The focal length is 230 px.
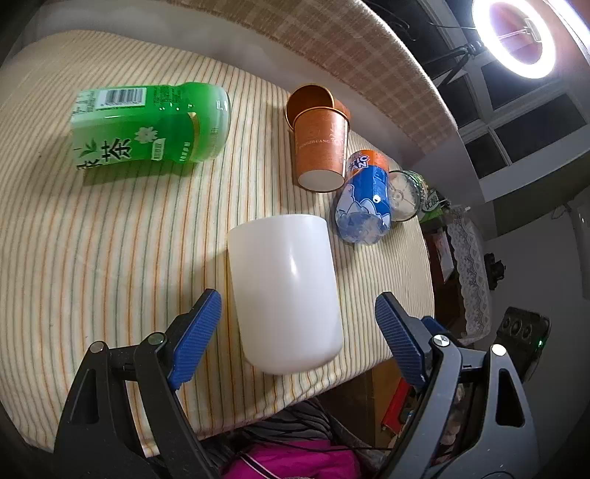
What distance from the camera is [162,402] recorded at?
0.04 m

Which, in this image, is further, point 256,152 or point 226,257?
point 256,152

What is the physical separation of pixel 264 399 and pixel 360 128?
0.51 m

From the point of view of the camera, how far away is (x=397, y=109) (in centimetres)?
39.4

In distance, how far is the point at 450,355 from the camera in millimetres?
58

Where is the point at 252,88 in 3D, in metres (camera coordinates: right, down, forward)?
(-0.058, -0.203, 0.266)

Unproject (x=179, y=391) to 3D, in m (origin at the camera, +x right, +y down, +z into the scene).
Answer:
(-0.081, 0.111, 0.116)

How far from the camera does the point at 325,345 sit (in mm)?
119

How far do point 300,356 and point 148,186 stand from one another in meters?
0.16

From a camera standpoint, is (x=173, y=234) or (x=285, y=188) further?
(x=285, y=188)

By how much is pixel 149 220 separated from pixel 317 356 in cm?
14.8

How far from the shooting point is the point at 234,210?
19.5 cm

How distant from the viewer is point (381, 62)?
0.925 ft

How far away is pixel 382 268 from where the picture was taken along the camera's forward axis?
32.1cm

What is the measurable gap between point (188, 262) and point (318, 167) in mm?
151

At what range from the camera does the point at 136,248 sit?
133 mm

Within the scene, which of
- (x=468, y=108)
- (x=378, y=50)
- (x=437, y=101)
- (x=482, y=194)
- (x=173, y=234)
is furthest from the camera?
(x=468, y=108)

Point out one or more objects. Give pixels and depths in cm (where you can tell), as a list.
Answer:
- plain white cup [286,291]: 11.9 cm
- clear-lidded green container [406,195]
- green tea bottle [151,125]: 11.3 cm
- blue-orange bottle [365,199]: 23.6 cm
- checked cushion [369,59]: 27.8 cm
